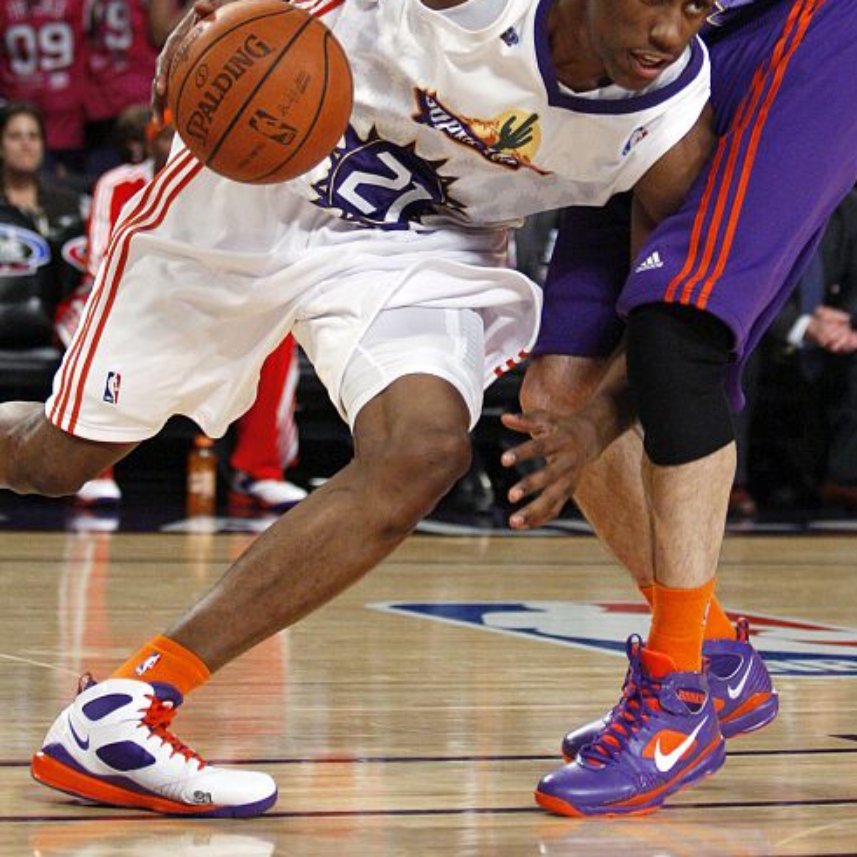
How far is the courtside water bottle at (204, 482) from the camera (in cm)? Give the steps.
Edges: (202, 436), (201, 518)
Actual size ≈ 29.2 cm
Size in pixels = √((202 - 201)² + (518 - 436)²) = 82 px
Focal length ≈ 4280 px
Depth = focal length × actual size / size in pixels = 4280 × 29.2 / 82 = 1524.1 cm
